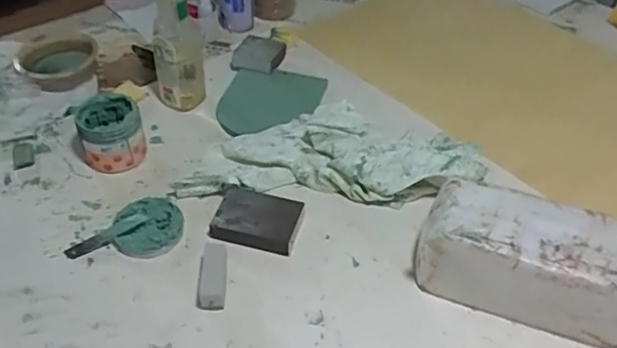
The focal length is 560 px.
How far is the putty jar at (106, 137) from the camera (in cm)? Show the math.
Edge pixels: (101, 92), (121, 172)
Physical span ≈ 10.9 cm
Span in pixels = √((121 − 101)² + (172 − 92)²) = 82 px
Distance from the camera = focal length × physical span ÷ span in pixels = 560 × 10.9 ÷ 82 = 74.4 cm
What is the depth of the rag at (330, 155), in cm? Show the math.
Edge pixels: (206, 157), (487, 169)
Physical span ≈ 37.8 cm
Span in pixels = √((487 − 206)² + (169 − 157)²) = 281 px
Distance from the camera = focal length × physical span ÷ span in pixels = 560 × 37.8 ÷ 281 = 75.3 cm
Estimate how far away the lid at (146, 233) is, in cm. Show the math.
Edge pixels: (111, 225), (184, 225)
Physical span ≈ 8.7 cm
Span in pixels = 184 − 111 = 73 px
Distance from the camera = focal length × physical span ÷ span in pixels = 560 × 8.7 ÷ 73 = 66.7 cm
